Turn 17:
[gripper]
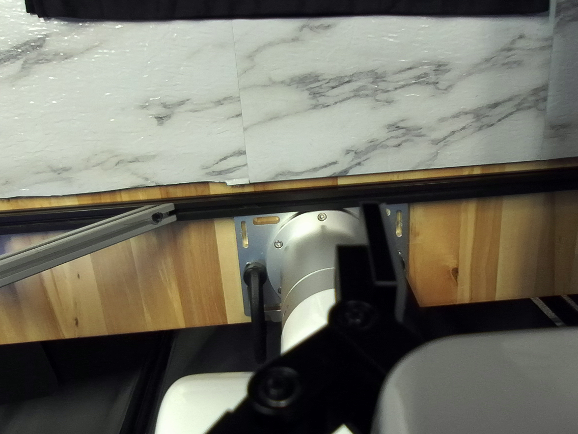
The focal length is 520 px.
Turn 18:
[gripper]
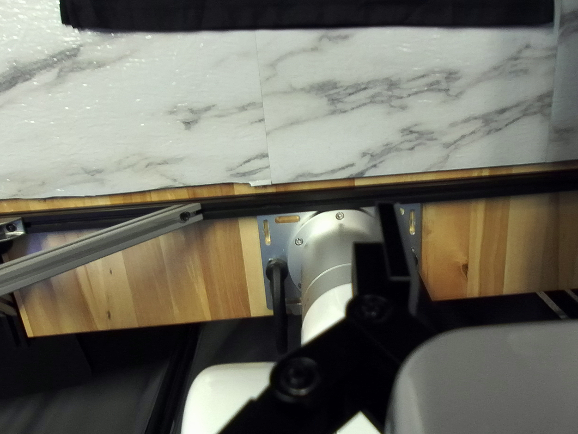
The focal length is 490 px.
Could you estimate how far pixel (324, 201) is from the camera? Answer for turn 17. Roughly 54.0cm.
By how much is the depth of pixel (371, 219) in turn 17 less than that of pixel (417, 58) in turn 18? 35.2cm.
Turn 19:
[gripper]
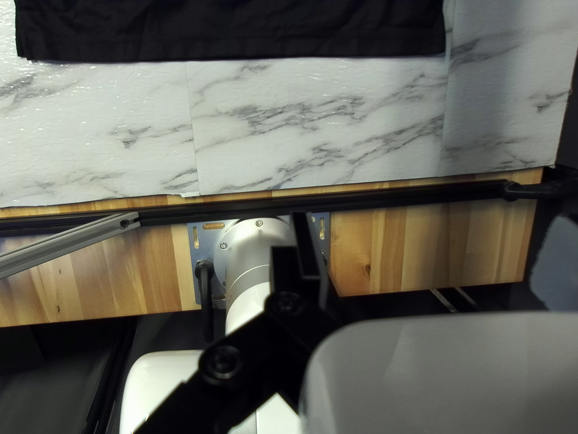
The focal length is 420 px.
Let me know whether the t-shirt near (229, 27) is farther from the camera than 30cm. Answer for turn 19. Yes.
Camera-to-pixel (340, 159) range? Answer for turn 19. Roughly 53.9cm.
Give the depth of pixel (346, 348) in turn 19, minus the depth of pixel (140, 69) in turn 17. -41.6cm.
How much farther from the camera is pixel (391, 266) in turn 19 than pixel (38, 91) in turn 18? 10.3cm.
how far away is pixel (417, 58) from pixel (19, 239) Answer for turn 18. Roughly 46.6cm.
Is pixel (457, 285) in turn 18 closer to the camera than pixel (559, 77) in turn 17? No.
